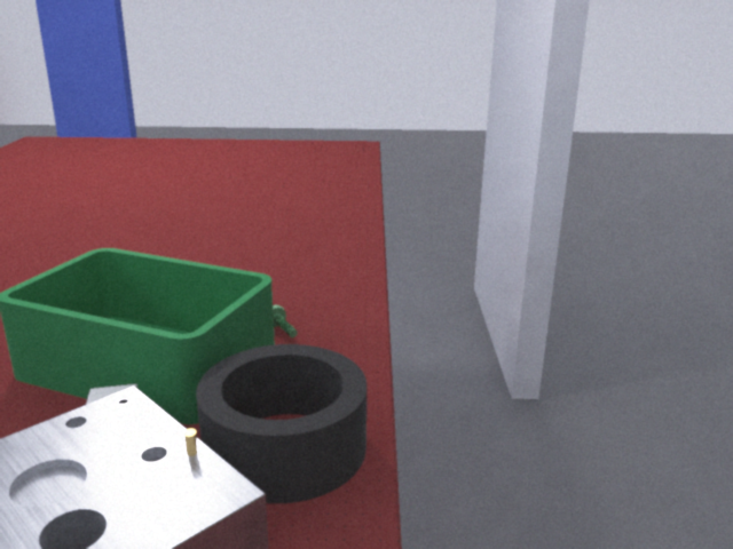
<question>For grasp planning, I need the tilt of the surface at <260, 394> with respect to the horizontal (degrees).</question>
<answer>about 90 degrees</answer>
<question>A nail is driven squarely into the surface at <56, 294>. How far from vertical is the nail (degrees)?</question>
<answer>about 90 degrees</answer>
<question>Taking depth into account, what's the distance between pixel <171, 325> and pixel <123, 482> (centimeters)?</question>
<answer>about 26.4 centimeters</answer>
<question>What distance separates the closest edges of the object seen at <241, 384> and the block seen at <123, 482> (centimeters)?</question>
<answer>about 1.7 centimeters</answer>
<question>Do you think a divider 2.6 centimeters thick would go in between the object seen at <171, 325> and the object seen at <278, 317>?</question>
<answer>no</answer>
